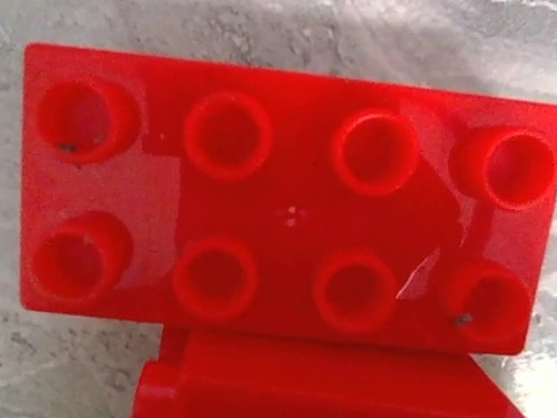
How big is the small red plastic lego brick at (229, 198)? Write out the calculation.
True size: about 6.1 cm
Edges: (24, 175), (546, 234)
Apparent size = sqrt((546 - 24)^2 + (234 - 175)^2) = 525 px
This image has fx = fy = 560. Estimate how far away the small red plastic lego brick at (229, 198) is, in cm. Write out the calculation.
Distance from the camera = focal length * true size / apparent size = 560 * 6.1 / 525 = 6.5 cm
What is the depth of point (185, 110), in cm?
6.2
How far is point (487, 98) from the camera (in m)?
0.063
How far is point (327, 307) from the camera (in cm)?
6.5
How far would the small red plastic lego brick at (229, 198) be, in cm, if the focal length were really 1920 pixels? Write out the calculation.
Distance from the camera = focal length * true size / apparent size = 1920 * 6.1 / 525 = 22.3 cm
